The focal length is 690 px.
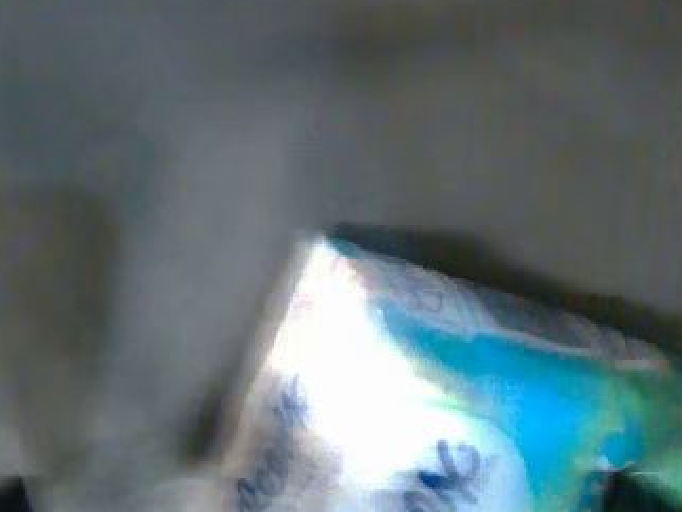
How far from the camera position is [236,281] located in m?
0.09

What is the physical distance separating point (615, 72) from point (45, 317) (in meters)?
0.08

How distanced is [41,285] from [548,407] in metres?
0.07

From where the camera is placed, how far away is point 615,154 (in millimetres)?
95

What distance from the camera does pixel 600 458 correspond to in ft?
0.28

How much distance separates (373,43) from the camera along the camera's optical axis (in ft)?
0.27

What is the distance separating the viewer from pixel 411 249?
95 mm

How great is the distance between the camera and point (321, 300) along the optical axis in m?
0.09

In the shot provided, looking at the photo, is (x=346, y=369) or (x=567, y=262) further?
(x=567, y=262)

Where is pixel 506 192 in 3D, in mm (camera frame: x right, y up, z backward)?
(23, 9, -94)

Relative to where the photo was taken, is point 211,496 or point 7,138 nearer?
point 7,138

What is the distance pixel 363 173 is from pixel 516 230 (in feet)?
0.08

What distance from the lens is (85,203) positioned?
0.09 m

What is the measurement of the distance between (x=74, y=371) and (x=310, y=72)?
5.2cm

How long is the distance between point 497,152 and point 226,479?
0.06 metres

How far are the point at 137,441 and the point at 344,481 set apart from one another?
1.50 inches

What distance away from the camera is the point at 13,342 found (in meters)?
0.09

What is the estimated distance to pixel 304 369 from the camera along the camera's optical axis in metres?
0.09

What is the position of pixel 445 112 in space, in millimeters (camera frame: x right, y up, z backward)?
(13, 18, -89)

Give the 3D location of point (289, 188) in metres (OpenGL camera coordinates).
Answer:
(-0.007, 0.009, -0.089)
